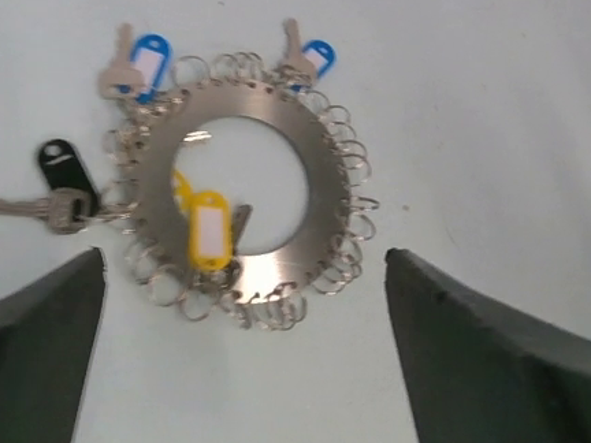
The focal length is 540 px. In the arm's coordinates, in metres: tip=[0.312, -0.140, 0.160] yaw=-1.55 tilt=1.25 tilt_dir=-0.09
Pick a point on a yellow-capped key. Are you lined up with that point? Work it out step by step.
Yellow-capped key: at (209, 209)
Spot straight below the gripper: (161, 324)
Gap right in the picture ~ 0.024 m
Gap up in the picture ~ 0.066 m
Picture right, in the arm's axes = (cos(yaw), sin(yaw)) = (cos(-1.55), sin(-1.55)) = (0.021, -1.000)
Picture up, in the arm's axes = (-sin(yaw), cos(yaw)) = (1.000, 0.021)
Move = gap right * picture right + gap up * picture up = 0.024 * (0.021, -1.000) + 0.066 * (1.000, 0.021) = (0.067, -0.023) m
Target = tip + move = (0.312, -0.140) + (0.067, -0.023) = (0.379, -0.163) m
Length of the move = sqrt(0.067**2 + (-0.023)**2) = 0.071 m
Lined up (within 0.02 m)? 0.071 >= 0.02, so no
